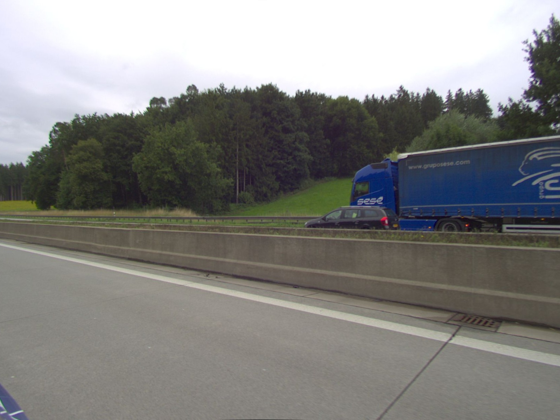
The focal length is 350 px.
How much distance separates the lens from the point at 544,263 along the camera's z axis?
4.68m

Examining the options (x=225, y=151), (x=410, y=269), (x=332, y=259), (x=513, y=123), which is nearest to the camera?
(x=410, y=269)

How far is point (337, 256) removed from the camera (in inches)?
258

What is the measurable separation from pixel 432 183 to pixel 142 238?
513 inches

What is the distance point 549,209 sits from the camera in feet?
46.2

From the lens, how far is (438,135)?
3317cm

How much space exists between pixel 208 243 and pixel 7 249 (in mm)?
11859

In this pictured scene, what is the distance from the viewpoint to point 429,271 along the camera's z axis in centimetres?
556

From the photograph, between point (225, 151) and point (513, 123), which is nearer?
point (513, 123)

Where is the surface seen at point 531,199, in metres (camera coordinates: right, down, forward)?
(9.98, -0.40, 14.40)

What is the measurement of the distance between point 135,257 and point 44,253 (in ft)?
14.9

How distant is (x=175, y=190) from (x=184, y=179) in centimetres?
373

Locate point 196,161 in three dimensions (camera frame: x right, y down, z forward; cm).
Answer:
(-1351, -761, 5571)

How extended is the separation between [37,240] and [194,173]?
39878 millimetres

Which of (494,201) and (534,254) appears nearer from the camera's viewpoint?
(534,254)

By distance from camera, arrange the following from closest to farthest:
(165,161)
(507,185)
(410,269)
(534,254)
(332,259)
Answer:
(534,254) → (410,269) → (332,259) → (507,185) → (165,161)

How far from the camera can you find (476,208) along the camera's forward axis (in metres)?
15.6

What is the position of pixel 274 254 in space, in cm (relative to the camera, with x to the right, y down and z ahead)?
(-14, 92, 747)

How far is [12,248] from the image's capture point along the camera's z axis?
14918 millimetres

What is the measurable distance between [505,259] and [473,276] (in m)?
0.47

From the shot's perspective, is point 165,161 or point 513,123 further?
point 165,161

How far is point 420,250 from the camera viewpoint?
5649 mm

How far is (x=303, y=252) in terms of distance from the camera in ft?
23.1
